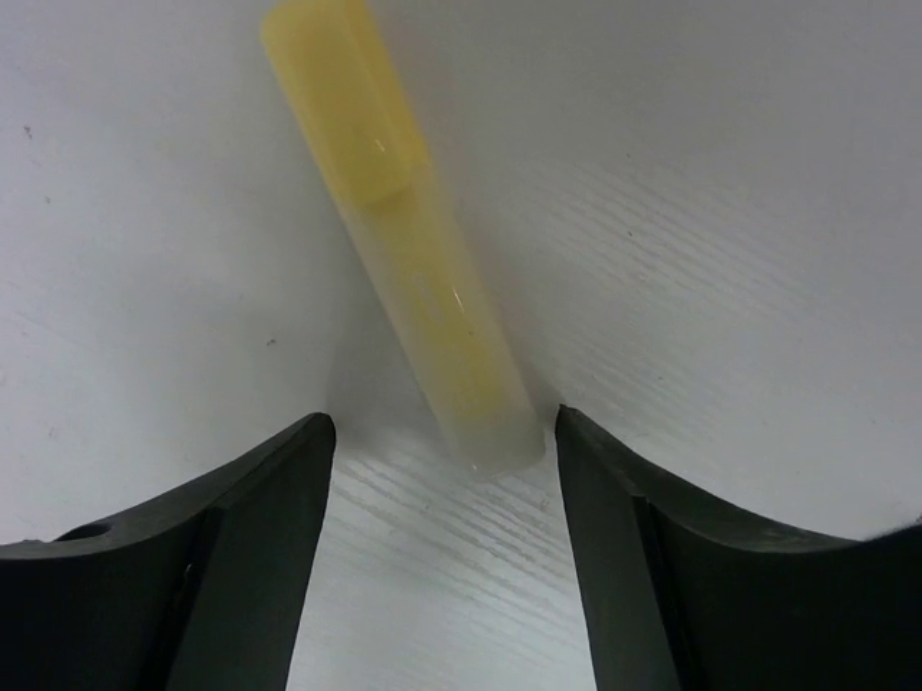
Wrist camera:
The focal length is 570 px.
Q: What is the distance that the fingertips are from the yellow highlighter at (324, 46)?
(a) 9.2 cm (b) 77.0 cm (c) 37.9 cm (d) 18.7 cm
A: (a) 9.2 cm
